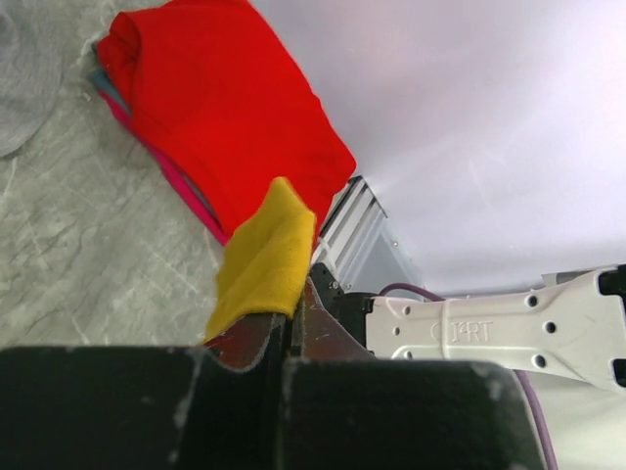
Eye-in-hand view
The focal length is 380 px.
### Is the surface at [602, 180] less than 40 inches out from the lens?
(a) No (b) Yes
(b)

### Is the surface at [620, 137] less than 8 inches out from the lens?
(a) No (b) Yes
(a)

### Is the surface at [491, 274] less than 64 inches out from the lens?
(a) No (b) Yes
(b)

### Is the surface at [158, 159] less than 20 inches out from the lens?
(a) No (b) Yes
(b)

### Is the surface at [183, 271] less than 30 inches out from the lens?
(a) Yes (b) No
(a)

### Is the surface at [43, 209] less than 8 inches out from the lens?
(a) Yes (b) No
(b)

